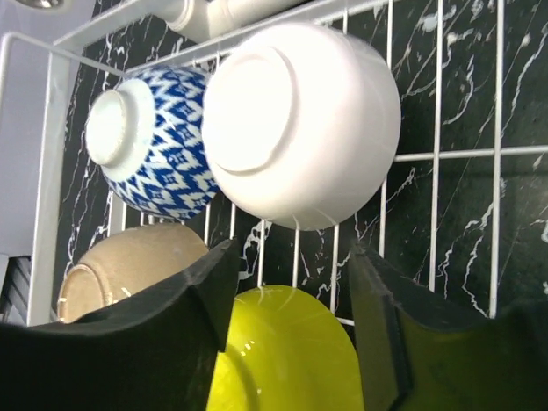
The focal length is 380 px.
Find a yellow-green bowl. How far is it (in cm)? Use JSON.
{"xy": [286, 366], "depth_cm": 16.1}
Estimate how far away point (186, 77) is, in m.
0.249
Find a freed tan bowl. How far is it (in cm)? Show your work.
Location: (136, 257)
Endpoints: (59, 295), (192, 231)
Size in the image = sqrt((192 - 59)^2 + (295 - 231)^2) = 148 px
Real size: about 9.2 cm
Depth = focal length * real size / size in the image = 380 * 9.2 / 148 = 23.6 cm
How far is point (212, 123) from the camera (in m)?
0.186
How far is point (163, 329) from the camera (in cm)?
7.2
